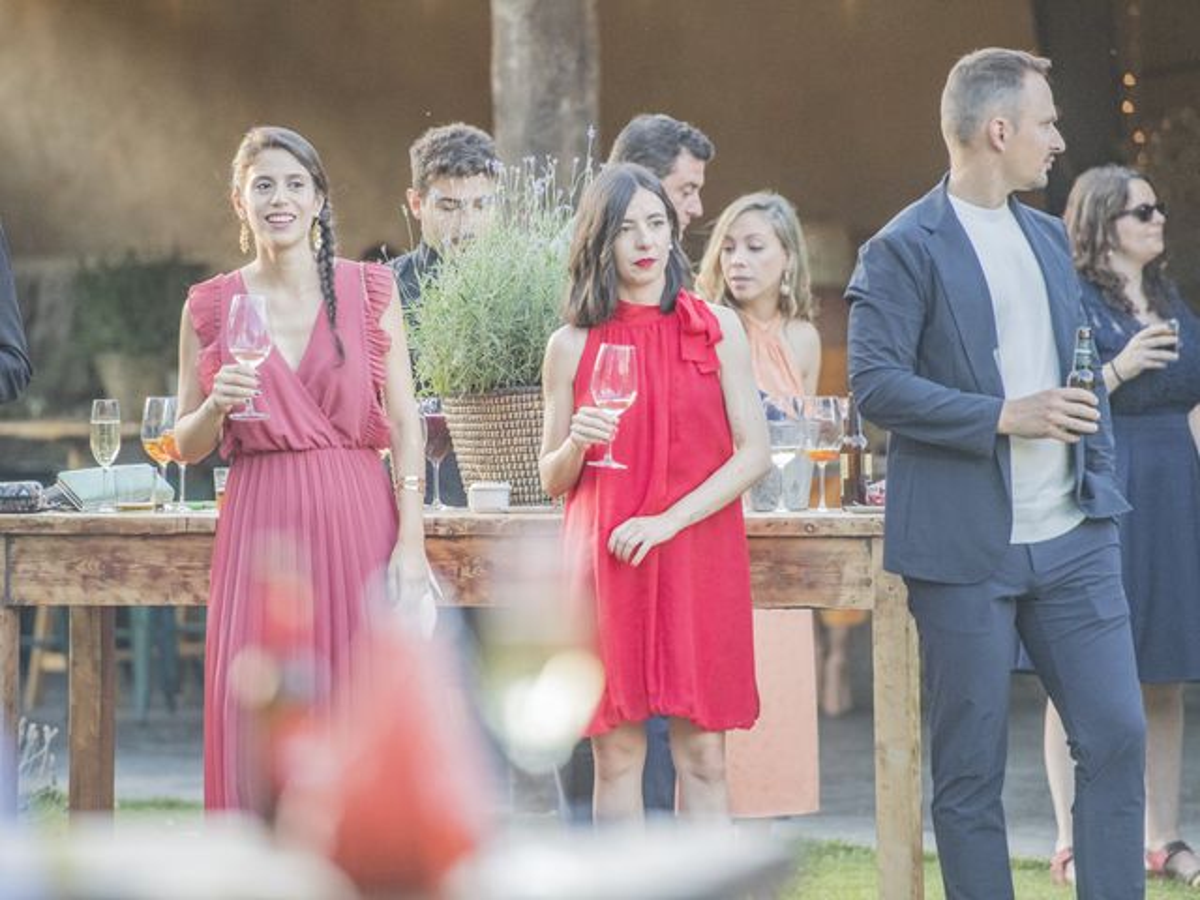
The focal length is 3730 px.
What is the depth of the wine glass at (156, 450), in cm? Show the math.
Endpoints: (160, 396), (156, 502)
Actual span ≈ 23.9 cm
Apparent span = √((160 - 156)² + (502 - 396)²) = 106 px
Distance = focal length × actual span / apparent span = 3730 × 23.9 / 106 = 841.0 cm
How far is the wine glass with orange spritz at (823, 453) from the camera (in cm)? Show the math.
Endpoints: (825, 396), (825, 509)
Actual span ≈ 24.3 cm
Apparent span = 509 - 396 = 113 px
Distance = focal length × actual span / apparent span = 3730 × 24.3 / 113 = 802.1 cm
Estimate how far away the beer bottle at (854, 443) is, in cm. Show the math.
Endpoints: (852, 395), (851, 506)
Actual span ≈ 24.3 cm
Apparent span = √((852 - 851)² + (506 - 395)²) = 111 px
Distance = focal length × actual span / apparent span = 3730 × 24.3 / 111 = 816.6 cm
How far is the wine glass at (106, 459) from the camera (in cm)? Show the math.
Endpoints: (105, 398), (104, 508)
Actual span ≈ 25.3 cm
Apparent span = √((105 - 104)² + (508 - 398)²) = 110 px
Distance = focal length × actual span / apparent span = 3730 × 25.3 / 110 = 857.9 cm
